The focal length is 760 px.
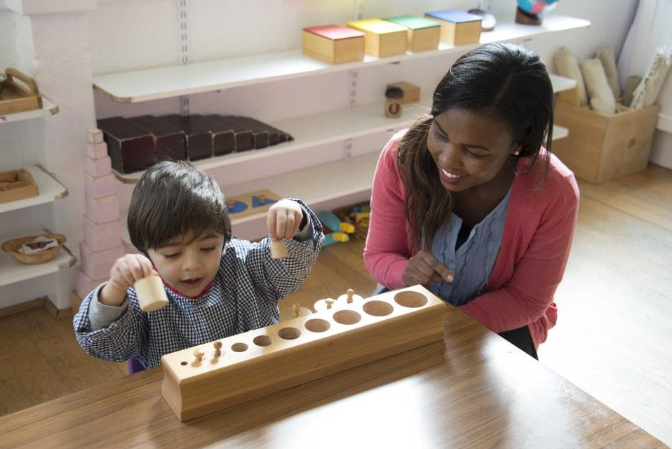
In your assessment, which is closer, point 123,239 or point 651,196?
point 123,239

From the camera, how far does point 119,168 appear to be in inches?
96.4

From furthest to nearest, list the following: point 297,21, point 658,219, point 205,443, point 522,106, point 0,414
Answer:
1. point 658,219
2. point 297,21
3. point 0,414
4. point 522,106
5. point 205,443

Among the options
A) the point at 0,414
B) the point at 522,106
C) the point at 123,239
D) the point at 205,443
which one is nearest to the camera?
the point at 205,443

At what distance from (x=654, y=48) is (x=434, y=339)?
3389 mm

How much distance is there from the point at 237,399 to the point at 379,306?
11.1 inches

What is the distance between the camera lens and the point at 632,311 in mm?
2834

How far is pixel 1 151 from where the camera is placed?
2.41 meters

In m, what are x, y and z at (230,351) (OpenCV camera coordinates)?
(-0.15, 0.18, 1.06)

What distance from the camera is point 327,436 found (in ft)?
3.34

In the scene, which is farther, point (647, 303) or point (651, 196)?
point (651, 196)

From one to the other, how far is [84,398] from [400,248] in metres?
0.87

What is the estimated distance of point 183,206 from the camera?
1.25 metres

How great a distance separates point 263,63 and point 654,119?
235cm

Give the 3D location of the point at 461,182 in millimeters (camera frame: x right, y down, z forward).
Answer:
(241, -80, 1456)

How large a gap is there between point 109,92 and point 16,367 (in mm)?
896

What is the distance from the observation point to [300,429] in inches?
40.4

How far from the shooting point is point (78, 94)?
234 cm

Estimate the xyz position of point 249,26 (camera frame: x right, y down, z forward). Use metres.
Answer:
(-0.32, -0.74, 2.81)

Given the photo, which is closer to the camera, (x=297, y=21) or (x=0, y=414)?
(x=0, y=414)

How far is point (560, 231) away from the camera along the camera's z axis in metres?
1.58

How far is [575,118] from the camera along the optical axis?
12.9ft

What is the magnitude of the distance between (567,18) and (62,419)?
3268mm
